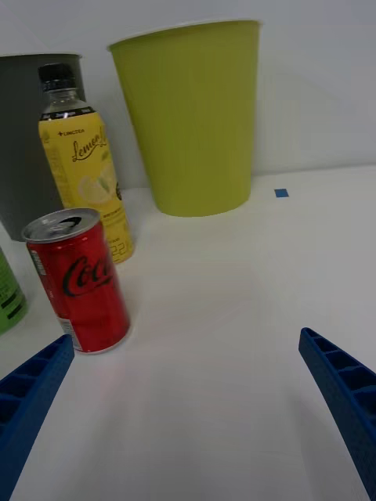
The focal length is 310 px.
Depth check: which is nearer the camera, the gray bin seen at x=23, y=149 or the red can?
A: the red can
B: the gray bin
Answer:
A
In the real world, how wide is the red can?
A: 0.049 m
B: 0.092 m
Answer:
A
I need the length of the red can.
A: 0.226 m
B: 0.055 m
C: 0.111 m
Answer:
C
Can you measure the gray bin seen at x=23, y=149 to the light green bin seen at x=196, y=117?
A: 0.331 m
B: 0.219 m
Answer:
B
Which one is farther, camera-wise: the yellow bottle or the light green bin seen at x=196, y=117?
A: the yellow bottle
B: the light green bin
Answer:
B
